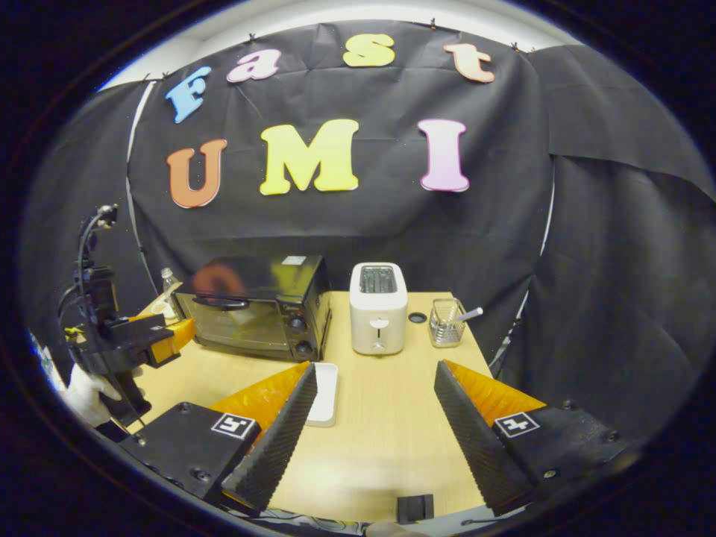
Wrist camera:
[INFO] range to pixel (356, 337): 49.7 cm
[INFO] far object pixel (167, 316) vs pixel (217, 238): Pixel (217, 238)
[INFO] farther from camera (pixel (192, 241) vs pixel (413, 162)): Pixel (192, 241)
